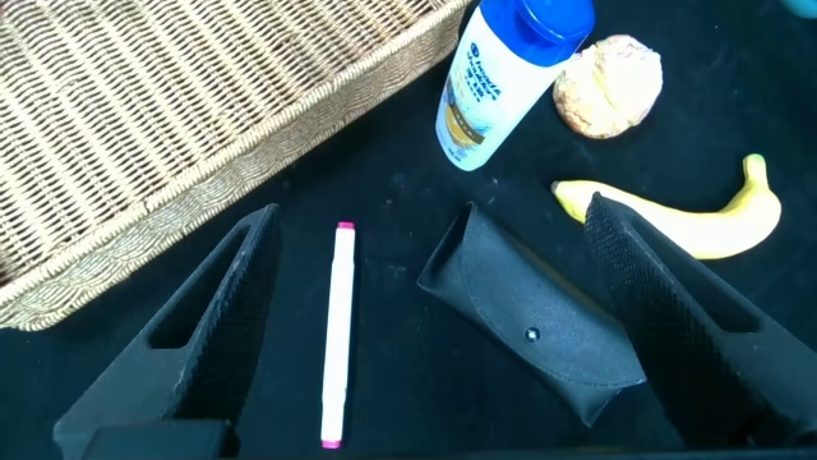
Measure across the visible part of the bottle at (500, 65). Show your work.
Real size: about 5.3 cm
Opposite edges: (462, 37), (540, 95)
Size in the image = sqrt((540 - 462)^2 + (95 - 37)^2) = 97 px
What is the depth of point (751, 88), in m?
0.369
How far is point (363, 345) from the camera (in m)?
0.295
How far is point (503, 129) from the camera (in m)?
0.258
